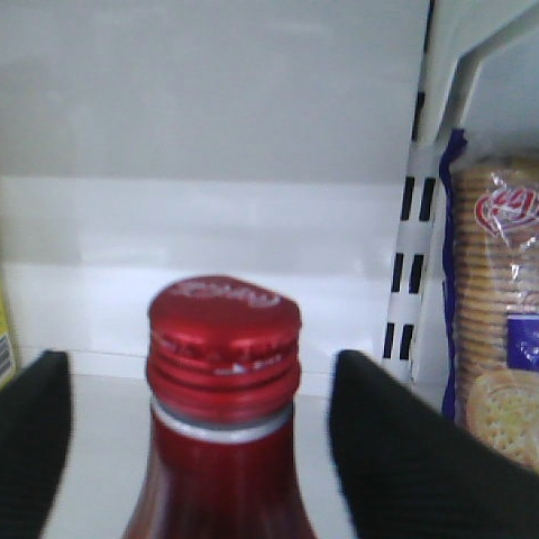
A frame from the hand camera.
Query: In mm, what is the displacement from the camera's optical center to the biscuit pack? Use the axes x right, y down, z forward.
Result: [145, 34, 261]
